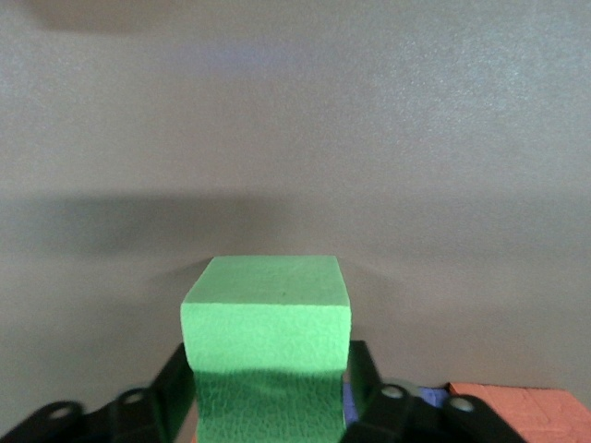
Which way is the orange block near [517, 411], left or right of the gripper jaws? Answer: Right.
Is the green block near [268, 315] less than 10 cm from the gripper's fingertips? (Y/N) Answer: Y.
